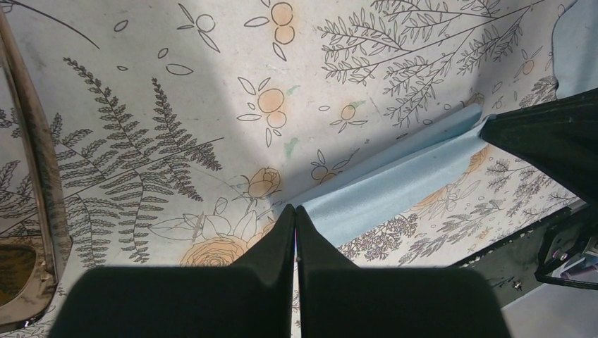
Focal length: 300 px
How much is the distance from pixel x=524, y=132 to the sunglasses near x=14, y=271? Going straight from pixel x=524, y=132 to the sunglasses near x=14, y=271 covers 26.1 cm.
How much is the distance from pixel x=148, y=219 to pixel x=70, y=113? Going straight from pixel x=148, y=219 to pixel x=70, y=113 covers 5.7 cm.
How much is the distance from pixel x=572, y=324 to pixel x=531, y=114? Going straight from pixel x=572, y=324 to pixel x=531, y=114 covers 57.2 cm.
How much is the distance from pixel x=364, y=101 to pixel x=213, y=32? Going straight from pixel x=364, y=101 to pixel x=213, y=32 covers 8.2 cm.
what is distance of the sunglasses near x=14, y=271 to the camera The camera sees the sunglasses near x=14, y=271 at a depth of 13.3 cm.
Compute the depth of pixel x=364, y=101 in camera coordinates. Pixel x=364, y=101 lies at roughly 16.0 cm from the camera.
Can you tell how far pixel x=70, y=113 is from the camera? From where the picture was taken, pixel x=70, y=113 is about 11.4 cm away.
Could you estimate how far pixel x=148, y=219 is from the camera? From the viewpoint of this photo, pixel x=148, y=219 is 14.6 cm away.
